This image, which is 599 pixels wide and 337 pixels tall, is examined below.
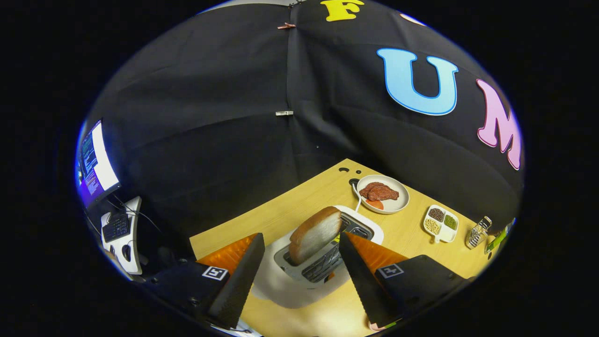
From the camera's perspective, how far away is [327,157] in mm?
950

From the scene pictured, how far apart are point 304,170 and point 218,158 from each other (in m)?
0.56

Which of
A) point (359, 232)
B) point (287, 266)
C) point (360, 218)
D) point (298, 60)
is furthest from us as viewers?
point (298, 60)

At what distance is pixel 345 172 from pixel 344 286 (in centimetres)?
54.3

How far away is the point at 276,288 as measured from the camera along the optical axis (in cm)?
14.2

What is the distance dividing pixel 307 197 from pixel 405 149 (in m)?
0.48

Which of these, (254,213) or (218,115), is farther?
(218,115)

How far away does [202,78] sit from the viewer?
16.48 inches

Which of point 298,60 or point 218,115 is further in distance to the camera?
point 298,60

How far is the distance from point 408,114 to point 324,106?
0.46 metres

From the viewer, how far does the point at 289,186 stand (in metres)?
1.09

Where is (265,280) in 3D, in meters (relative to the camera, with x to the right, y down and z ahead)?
(-0.050, 0.161, 0.152)

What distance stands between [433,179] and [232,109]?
98.0 cm

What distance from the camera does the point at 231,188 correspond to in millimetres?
776

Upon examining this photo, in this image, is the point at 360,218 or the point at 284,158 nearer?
the point at 360,218

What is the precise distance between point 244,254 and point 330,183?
0.54 m

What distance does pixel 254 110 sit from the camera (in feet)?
2.27

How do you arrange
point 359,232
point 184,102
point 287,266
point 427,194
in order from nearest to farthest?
point 287,266 < point 359,232 < point 184,102 < point 427,194

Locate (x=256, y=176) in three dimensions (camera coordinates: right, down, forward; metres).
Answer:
(-0.273, 0.013, 0.865)

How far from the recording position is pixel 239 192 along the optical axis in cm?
82.0

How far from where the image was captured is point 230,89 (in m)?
0.55

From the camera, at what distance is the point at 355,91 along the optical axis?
22.97 inches

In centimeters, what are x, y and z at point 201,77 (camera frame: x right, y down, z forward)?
(-44.0, -48.2, 41.1)
